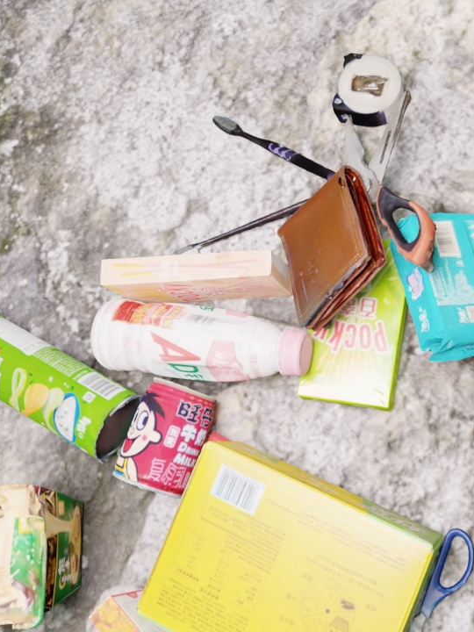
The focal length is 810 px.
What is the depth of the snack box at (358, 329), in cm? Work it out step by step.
Edge pixels: (386, 239), (360, 407)
Physical span ≈ 15.6 cm
Span in the image = √((386 - 360)² + (407 - 239)²) = 170 px
Depth = focal length · physical span / span in the image = 810 · 15.6 / 170 = 74.3 cm
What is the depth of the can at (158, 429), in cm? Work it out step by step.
Edge pixels: (185, 387), (141, 488)
Physical span ≈ 9.9 cm
Span in the image = √((185 - 141)² + (488 - 387)²) = 110 px
Depth = focal length · physical span / span in the image = 810 · 9.9 / 110 = 72.9 cm
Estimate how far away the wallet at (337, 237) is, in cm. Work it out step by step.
Edge pixels: (347, 166), (310, 329)
Physical span ≈ 14.5 cm
Span in the image = √((347 - 310)² + (329 - 166)²) = 167 px
Depth = focal length · physical span / span in the image = 810 · 14.5 / 167 = 70.3 cm
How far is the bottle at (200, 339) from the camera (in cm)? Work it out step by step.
Edge pixels: (90, 332), (312, 354)
Physical span ≈ 20.2 cm
Span in the image = √((312 - 90)² + (354 - 332)²) = 223 px
Depth = focal length · physical span / span in the image = 810 · 20.2 / 223 = 73.4 cm
